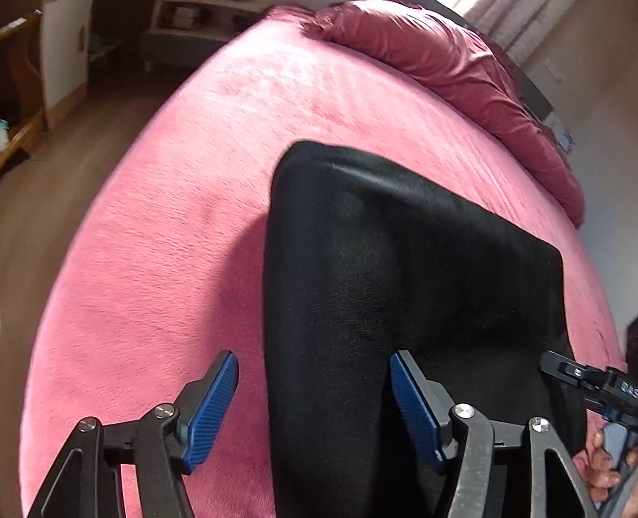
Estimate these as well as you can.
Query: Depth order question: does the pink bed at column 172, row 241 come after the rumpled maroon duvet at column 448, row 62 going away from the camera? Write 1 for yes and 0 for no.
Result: 0
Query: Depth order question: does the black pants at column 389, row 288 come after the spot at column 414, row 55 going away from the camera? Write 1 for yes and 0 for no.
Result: 0
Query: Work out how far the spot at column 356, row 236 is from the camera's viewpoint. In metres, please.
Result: Close to 0.129 m.
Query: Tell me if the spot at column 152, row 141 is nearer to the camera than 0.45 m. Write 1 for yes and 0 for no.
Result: 1
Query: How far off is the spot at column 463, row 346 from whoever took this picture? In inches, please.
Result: 5.6 in from the camera.
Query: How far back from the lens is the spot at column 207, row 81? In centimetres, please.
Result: It's about 29.7 cm away.
